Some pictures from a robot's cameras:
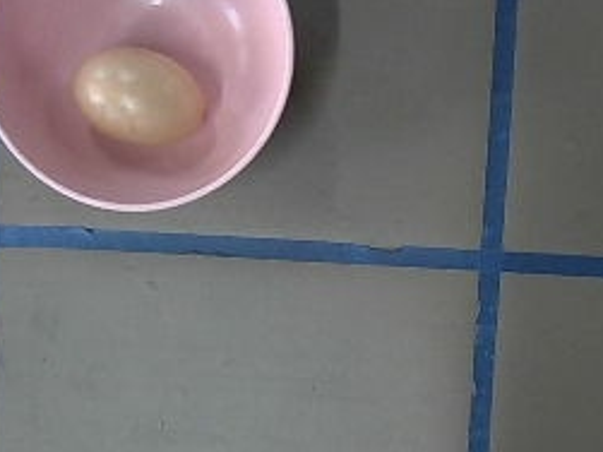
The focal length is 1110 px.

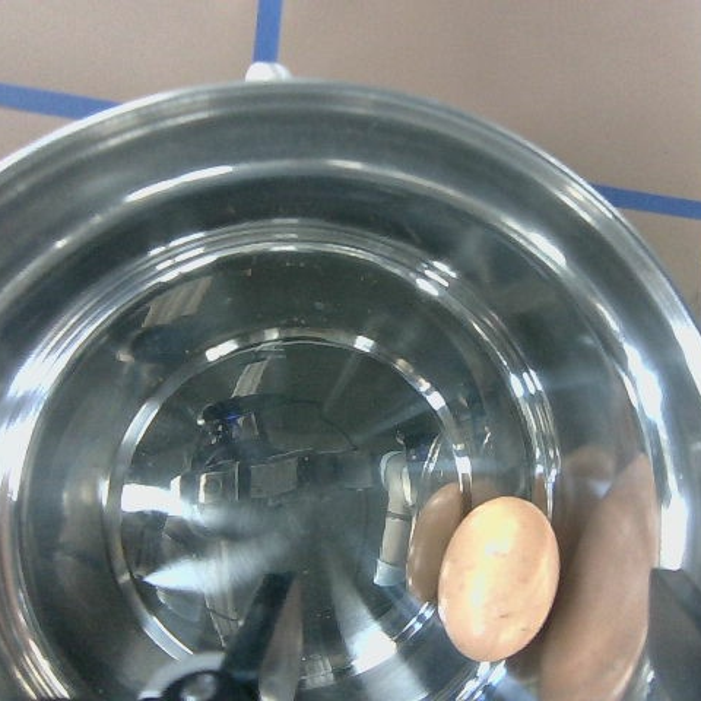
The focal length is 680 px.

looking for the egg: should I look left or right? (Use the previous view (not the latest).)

Left.

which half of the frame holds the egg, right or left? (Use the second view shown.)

Right.

